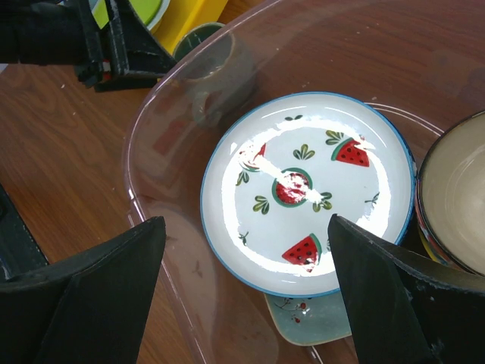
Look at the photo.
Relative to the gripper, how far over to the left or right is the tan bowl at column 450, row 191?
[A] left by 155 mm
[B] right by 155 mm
B
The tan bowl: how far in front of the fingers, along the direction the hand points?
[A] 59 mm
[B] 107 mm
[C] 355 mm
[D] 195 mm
A
